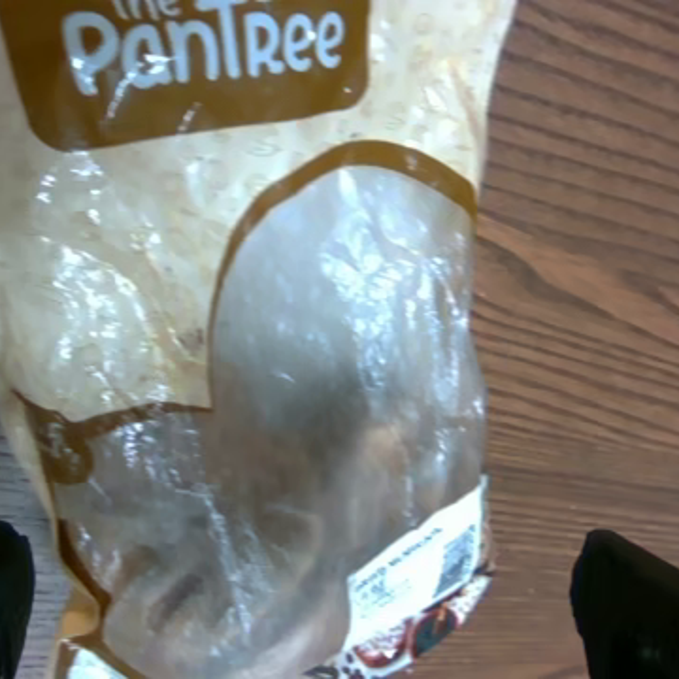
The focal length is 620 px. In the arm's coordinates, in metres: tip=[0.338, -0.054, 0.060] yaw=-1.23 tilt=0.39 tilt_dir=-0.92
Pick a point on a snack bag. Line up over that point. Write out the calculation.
Snack bag: pixel (151, 185)
Where the gripper would land: (231, 452)
Offset right in the picture: about -0.012 m
Offset up in the picture: about 0.053 m
Picture right, in the arm's axes = (cos(yaw), sin(yaw)) = (cos(-1.23), sin(-1.23)) = (0.334, -0.942)
Picture up, in the arm's axes = (-sin(yaw), cos(yaw)) = (0.942, 0.334)
Move = offset right * picture right + offset up * picture up = -0.012 * (0.334, -0.942) + 0.053 * (0.942, 0.334) = (0.046, 0.029) m
Goal = tip + move = (0.338, -0.054) + (0.046, 0.029) = (0.384, -0.025) m
Length of the move = sqrt(0.046^2 + 0.029^2) = 0.054 m
Lined up to begin with (within 0.02 m)? 0.054 >= 0.02, so no
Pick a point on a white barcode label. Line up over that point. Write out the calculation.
White barcode label: pixel (423, 566)
Where the gripper would land: (231, 452)
Offset right in the picture: about 0.049 m
Offset up in the picture: about -0.043 m
Picture right, in the arm's axes = (cos(yaw), sin(yaw)) = (cos(-1.23), sin(-1.23)) = (0.334, -0.942)
Picture up, in the arm's axes = (-sin(yaw), cos(yaw)) = (0.942, 0.334)
Move = offset right * picture right + offset up * picture up = 0.049 * (0.334, -0.942) + (-0.043) * (0.942, 0.334) = (-0.024, -0.061) m
Goal = tip + move = (0.338, -0.054) + (-0.024, -0.061) = (0.314, -0.115) m
Length of the move = sqrt((-0.024)^2 + (-0.061)^2) = 0.066 m
Lined up to begin with (within 0.02 m)? 0.066 >= 0.02, so no
